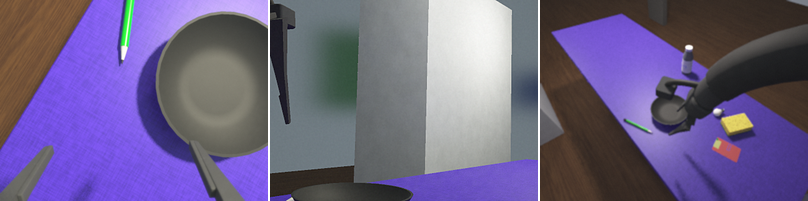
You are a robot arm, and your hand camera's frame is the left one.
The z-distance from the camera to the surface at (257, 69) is 23.5 cm.
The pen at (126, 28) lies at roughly 22.9 cm from the camera.
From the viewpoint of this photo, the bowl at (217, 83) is 23.6 cm away.
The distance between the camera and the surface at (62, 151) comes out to 22.7 cm.
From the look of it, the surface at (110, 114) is 23.2 cm from the camera.
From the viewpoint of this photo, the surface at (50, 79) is 23.1 cm away.
